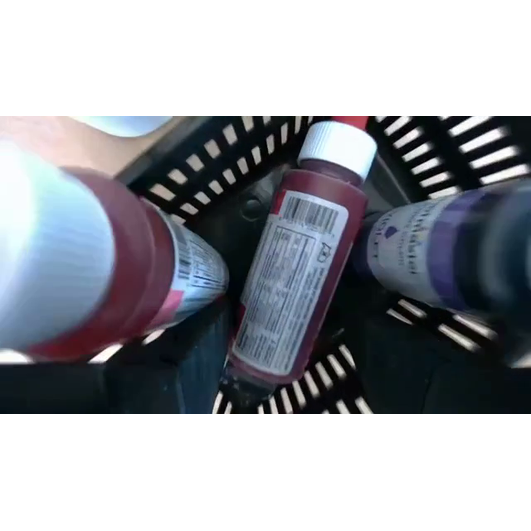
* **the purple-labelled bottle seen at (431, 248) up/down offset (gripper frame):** 0.03 metres up
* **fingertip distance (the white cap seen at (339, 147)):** 0.06 metres
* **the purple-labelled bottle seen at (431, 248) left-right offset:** 0.04 metres to the right
